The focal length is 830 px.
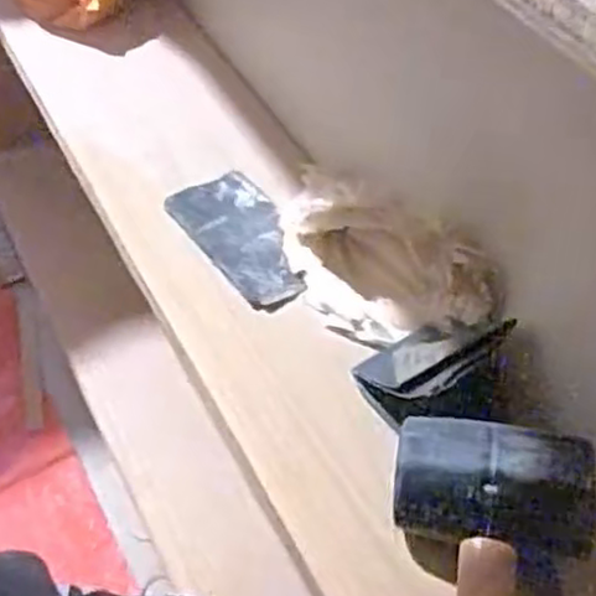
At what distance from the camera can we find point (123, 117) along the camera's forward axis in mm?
649

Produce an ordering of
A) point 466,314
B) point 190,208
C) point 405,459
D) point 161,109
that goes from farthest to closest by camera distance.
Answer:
point 161,109 > point 190,208 > point 466,314 > point 405,459

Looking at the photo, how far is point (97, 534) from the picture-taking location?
905mm

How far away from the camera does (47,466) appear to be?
0.933 metres

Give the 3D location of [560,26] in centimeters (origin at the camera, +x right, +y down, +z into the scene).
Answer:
(5.8, -6.1, 18.4)

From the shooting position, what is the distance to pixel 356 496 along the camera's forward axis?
1.529 feet

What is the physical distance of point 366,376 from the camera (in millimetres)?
490

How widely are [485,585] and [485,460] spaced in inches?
2.57

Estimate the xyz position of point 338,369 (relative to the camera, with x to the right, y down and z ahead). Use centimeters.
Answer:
(2.4, 4.3, 51.1)

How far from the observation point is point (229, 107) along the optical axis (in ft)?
2.188

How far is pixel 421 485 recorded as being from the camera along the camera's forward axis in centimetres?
41.7

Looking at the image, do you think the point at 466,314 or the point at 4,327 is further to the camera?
the point at 4,327

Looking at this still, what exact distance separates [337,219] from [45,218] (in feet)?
2.011

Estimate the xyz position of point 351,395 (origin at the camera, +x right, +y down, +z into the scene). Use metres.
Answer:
(0.031, 0.058, 0.499)

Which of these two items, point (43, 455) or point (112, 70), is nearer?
point (112, 70)

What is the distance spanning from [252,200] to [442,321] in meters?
0.166

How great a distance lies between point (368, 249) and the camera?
1.814 ft

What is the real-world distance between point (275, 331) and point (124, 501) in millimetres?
469

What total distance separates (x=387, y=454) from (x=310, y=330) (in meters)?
0.095

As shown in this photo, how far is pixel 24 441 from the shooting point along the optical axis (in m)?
0.948

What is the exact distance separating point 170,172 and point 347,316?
7.14 inches

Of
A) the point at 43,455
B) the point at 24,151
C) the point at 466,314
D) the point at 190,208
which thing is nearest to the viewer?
the point at 466,314

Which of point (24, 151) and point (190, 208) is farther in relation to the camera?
point (24, 151)
